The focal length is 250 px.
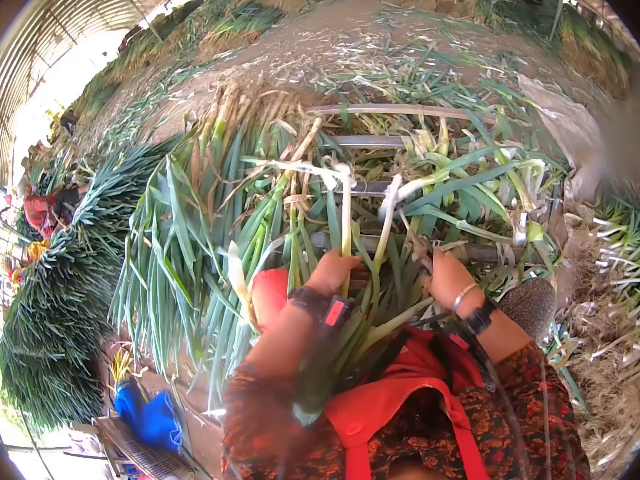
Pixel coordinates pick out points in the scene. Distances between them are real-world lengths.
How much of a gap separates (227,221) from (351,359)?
1.469 feet

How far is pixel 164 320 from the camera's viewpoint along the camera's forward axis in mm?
531

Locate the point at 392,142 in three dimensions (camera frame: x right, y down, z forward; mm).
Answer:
(219, -299, 689)

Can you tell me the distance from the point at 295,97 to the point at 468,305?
0.94m

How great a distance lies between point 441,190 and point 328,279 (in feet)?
1.22

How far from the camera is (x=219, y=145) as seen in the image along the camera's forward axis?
67.9cm

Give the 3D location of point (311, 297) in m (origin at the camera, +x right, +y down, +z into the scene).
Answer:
(-0.014, 0.090, 0.378)

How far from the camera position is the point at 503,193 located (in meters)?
0.51

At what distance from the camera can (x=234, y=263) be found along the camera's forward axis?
449mm

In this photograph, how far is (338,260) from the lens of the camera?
1.382 feet

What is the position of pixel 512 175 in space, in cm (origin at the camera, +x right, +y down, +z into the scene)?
(53.2, -18.4, 51.1)

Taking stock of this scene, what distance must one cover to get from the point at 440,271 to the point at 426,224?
0.18 meters

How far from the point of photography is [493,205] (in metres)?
0.51

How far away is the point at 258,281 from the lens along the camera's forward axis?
0.49m

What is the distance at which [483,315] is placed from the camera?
302mm

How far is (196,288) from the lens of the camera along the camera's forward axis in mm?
587

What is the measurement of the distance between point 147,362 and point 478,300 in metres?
1.36

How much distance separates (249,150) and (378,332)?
25.17 inches

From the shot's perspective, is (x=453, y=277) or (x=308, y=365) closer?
(x=308, y=365)
